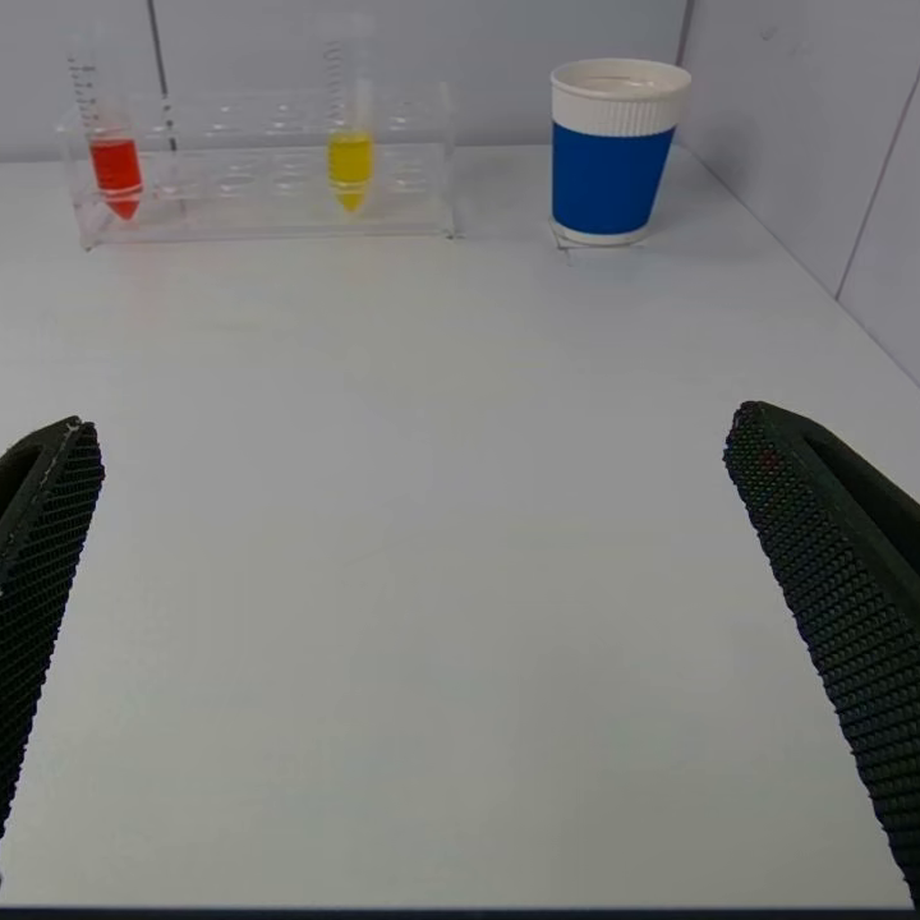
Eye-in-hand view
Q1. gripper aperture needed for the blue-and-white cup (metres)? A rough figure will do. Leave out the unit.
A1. 0.06

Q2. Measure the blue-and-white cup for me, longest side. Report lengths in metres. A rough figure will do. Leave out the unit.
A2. 0.11

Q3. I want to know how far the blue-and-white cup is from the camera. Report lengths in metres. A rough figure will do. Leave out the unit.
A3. 0.49

